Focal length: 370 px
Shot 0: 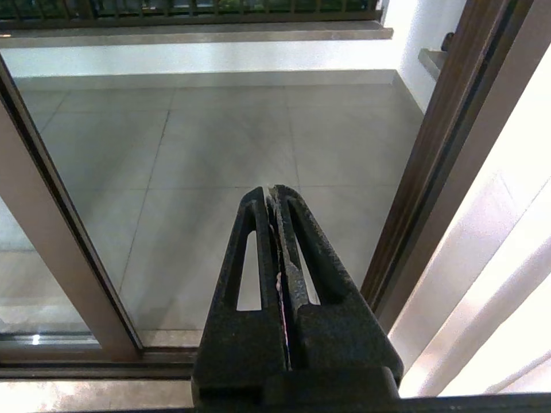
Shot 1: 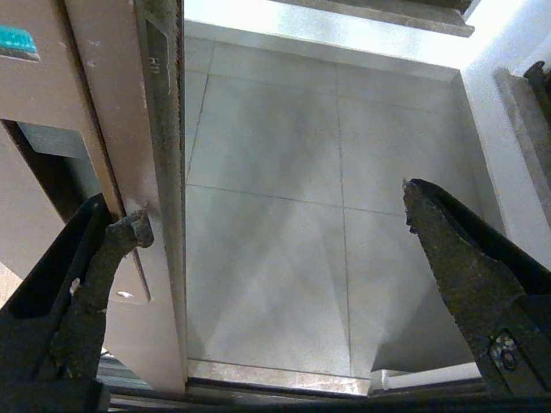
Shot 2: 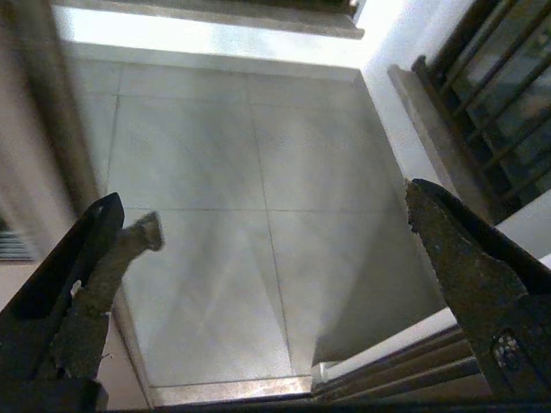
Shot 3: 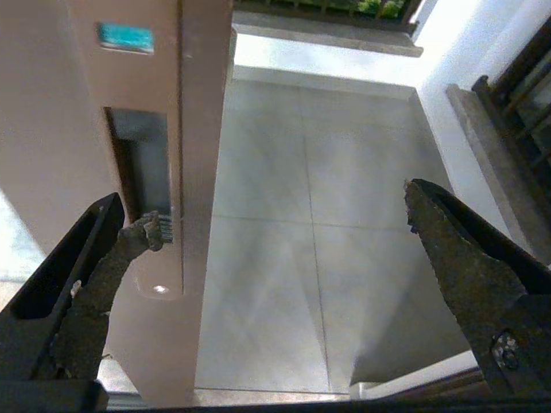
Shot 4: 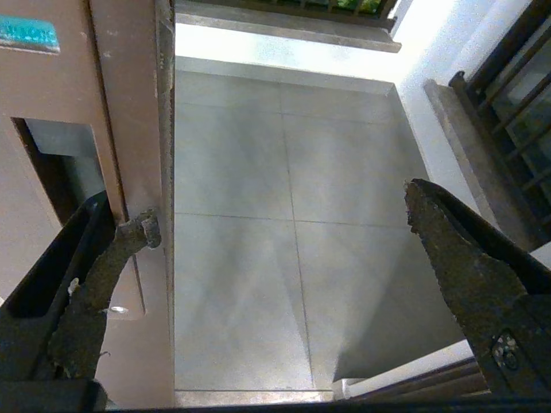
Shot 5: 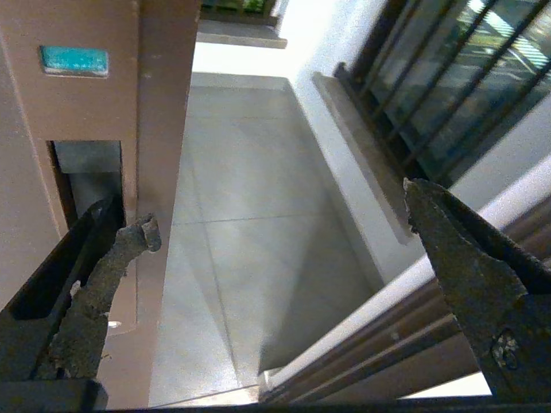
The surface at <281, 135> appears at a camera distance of 1.67 metres.
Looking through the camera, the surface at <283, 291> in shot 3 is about 1.22 metres away.
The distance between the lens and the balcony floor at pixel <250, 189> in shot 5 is 1.45 metres.
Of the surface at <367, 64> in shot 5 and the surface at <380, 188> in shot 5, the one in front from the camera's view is the surface at <380, 188> in shot 5.
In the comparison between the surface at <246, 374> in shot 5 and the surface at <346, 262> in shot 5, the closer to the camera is the surface at <246, 374> in shot 5.
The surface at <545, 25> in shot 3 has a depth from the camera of 1.34 metres.
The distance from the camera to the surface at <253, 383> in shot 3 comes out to 1.06 metres.
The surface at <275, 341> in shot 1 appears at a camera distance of 1.11 metres.
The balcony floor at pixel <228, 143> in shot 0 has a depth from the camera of 1.54 metres.
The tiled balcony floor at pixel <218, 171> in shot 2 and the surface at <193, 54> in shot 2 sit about 0.65 metres from each other.
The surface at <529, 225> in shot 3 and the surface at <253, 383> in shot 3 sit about 0.99 metres from each other.
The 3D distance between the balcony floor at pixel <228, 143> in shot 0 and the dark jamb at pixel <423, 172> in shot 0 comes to 1.10 metres.
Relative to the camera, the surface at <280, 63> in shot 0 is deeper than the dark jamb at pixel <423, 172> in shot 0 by 1.39 metres.
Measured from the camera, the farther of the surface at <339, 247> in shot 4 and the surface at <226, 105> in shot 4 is the surface at <226, 105> in shot 4.
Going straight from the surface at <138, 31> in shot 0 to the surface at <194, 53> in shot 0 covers 0.29 metres.
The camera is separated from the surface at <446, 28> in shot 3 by 1.68 metres.
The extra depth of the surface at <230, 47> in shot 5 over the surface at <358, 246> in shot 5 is 0.28 metres.
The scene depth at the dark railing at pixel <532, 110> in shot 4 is 1.34 metres.
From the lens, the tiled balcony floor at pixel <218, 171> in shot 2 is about 1.39 metres away.
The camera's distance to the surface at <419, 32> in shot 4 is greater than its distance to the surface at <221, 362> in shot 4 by 0.64 metres.
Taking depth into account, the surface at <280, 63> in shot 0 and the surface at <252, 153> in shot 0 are 0.69 metres apart.
